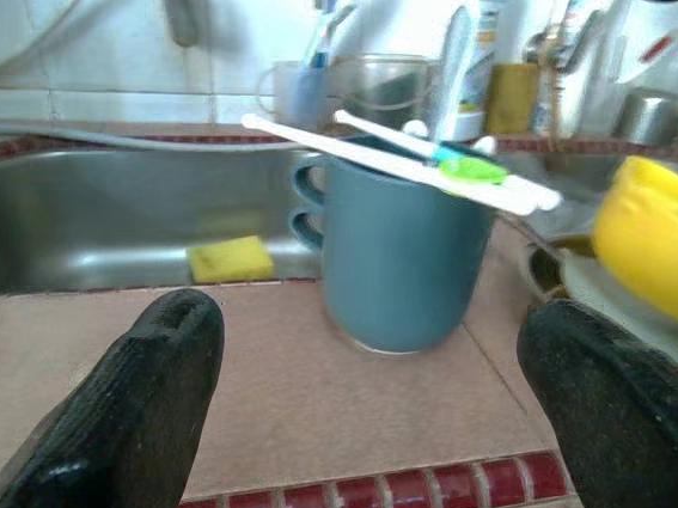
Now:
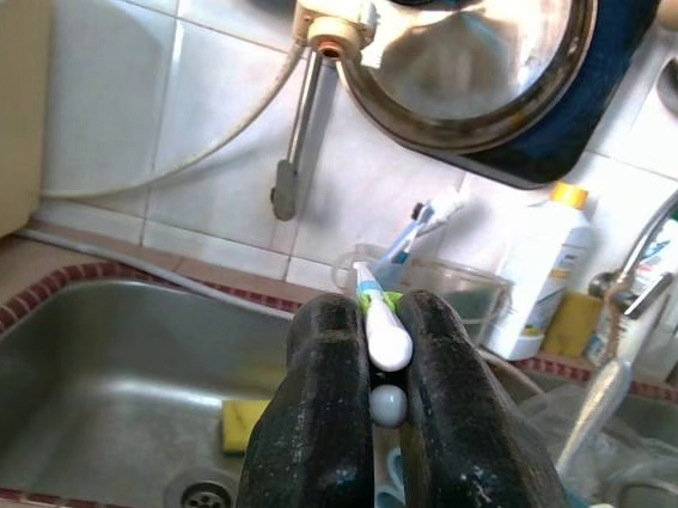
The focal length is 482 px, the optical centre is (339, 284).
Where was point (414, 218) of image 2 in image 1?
[319, 7]
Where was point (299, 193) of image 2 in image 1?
[197, 16]
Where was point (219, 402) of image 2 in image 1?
[184, 252]
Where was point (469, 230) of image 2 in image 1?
[387, 19]
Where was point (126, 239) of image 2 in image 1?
[38, 117]
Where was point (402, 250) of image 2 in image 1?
[318, 50]
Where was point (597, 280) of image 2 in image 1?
[531, 46]
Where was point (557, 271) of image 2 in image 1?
[480, 34]
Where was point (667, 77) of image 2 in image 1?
out of view
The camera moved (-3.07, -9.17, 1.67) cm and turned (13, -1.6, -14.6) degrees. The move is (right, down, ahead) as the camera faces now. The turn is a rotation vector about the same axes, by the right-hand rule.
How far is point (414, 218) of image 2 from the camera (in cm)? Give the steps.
In image 1: (319, 7)
Lens distortion: small
Without the rotation = (319, 7) rotated by (-13, 1.6, 14.6) degrees = (384, 142)
Parallax in y = 142 - 218 = -76 px
Pixels from centre = 142 - 284 = -142 px
Depth = (focal length * move down - pixels from centre * move ahead) / parallax = (482 * (-9.17) - (-142) * 1.67) / (-76) = (-4419.94 - (-237.14)) / (-76) = -4182.8 / (-76) = 55.0 cm
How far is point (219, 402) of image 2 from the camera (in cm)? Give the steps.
In image 1: (184, 252)
Lens distortion: small
Without the rotation = (184, 252) rotated by (-13, 1.6, 14.6) degrees = (197, 324)
Parallax in y = 324 - 402 = -78 px
Pixels from centre = 324 - 284 = 40 px
Depth = (focal length * move down - pixels from centre * move ahead) / parallax = (482 * (-9.17) - 40 * 1.67) / (-78) = (-4419.94 - 66.8) / (-78) = -4486.74 / (-78) = 57.5 cm
